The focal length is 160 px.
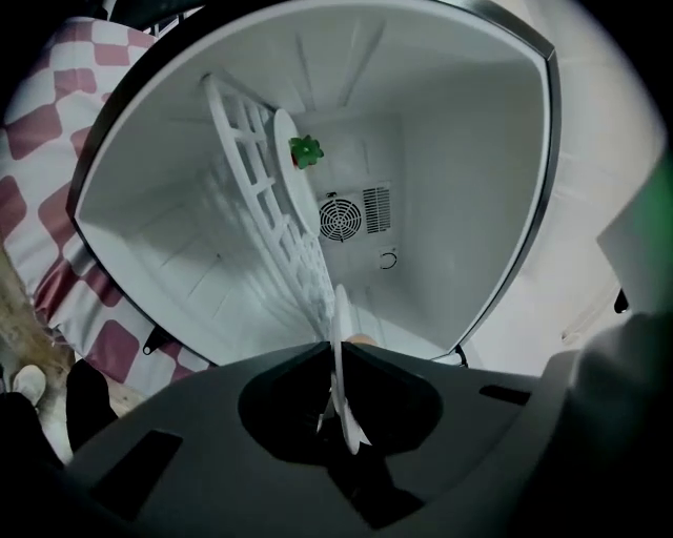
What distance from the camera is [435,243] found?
210mm

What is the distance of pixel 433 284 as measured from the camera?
23.7cm

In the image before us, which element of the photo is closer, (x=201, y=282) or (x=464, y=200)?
(x=464, y=200)

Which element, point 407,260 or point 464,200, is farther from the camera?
point 407,260

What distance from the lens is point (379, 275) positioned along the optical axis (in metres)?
0.369

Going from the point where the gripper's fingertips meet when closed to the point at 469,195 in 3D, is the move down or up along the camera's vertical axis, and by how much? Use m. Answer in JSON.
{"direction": "up", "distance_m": 0.125}

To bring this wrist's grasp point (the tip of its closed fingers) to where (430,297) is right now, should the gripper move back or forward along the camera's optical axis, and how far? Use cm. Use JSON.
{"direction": "forward", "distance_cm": 14.3}

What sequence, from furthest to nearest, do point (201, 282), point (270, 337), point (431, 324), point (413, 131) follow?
1. point (270, 337)
2. point (431, 324)
3. point (201, 282)
4. point (413, 131)

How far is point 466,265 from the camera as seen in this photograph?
157 millimetres

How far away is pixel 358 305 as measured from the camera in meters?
0.336

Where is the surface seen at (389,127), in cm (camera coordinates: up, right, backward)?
(21.0, 7.8, -18.8)

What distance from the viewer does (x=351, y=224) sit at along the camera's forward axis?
0.923ft

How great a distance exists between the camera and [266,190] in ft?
0.331

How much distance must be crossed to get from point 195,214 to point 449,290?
1.392 ft

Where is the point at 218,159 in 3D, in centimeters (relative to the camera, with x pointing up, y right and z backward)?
(17.6, -19.6, -19.3)

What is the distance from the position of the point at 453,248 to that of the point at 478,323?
0.105 meters

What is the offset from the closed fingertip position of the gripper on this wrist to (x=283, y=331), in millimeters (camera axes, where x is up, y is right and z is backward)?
(-92, -129, -217)

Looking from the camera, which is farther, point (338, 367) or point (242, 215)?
point (242, 215)

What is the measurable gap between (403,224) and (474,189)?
7.01 inches

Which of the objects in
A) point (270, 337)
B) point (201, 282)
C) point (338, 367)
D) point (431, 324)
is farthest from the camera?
point (270, 337)

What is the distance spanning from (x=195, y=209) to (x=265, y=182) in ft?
0.756

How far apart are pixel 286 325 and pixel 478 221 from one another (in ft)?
1.245

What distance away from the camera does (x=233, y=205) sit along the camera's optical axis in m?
0.252

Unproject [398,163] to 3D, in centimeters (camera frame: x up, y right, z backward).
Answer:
(16.8, 9.8, -22.4)

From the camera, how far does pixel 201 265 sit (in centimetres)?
22.5

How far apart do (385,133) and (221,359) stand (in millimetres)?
468

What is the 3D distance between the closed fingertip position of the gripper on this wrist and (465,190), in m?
0.181
